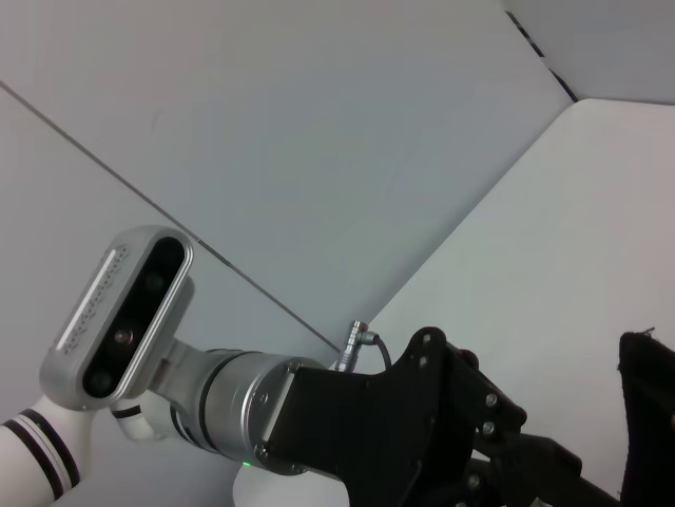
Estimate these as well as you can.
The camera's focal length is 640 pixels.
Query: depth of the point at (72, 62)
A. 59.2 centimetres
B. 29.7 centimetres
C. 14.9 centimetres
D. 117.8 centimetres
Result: A
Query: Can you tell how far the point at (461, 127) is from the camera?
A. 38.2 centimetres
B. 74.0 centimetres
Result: B
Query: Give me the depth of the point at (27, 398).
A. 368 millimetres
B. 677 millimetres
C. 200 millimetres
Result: B
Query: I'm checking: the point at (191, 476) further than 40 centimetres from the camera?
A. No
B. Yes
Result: B
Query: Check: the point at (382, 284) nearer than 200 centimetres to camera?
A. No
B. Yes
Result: B
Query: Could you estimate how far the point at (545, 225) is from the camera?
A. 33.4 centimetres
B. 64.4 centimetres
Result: B
